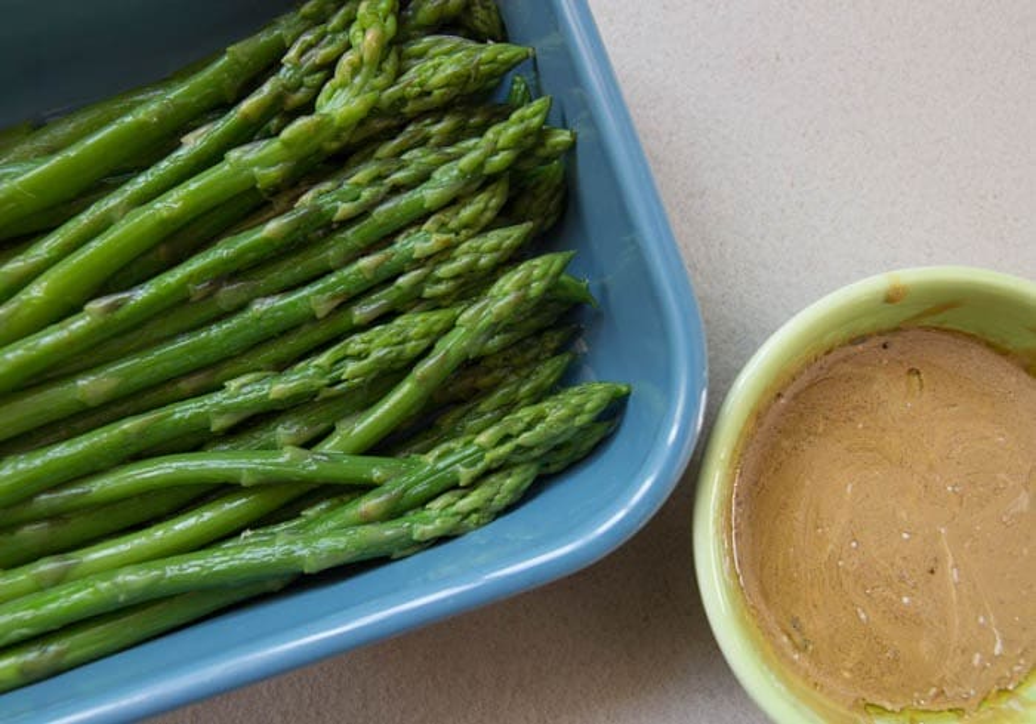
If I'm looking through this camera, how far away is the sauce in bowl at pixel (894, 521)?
31.1 centimeters.
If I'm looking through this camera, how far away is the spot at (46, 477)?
30.0 centimeters.
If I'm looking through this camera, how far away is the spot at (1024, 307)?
30.7 centimeters.
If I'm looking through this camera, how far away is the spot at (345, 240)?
30.5 centimeters.
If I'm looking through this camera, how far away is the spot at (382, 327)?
30.6 centimeters.
